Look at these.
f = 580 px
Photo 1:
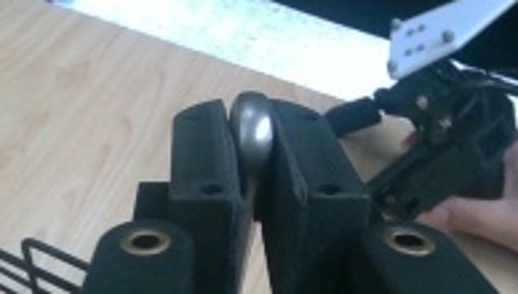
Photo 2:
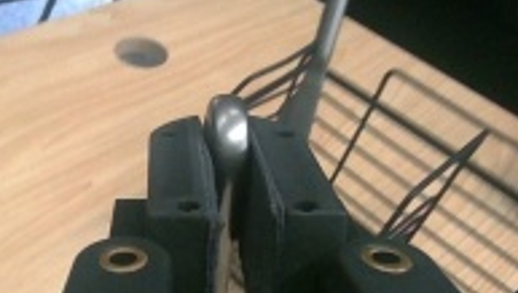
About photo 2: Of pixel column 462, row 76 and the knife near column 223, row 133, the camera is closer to the knife near column 223, row 133.
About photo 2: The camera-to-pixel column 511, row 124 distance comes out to 59.2cm.
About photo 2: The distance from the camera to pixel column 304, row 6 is 67.0cm.
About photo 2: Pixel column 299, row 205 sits 7.9cm from the camera.
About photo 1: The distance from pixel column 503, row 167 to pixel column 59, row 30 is 37.2cm.
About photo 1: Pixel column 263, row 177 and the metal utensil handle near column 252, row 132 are 0.8cm apart.
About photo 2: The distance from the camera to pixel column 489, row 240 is 46.6cm.
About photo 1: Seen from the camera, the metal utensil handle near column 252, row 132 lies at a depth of 10.1cm.
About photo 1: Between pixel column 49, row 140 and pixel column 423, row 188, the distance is 26.0cm.
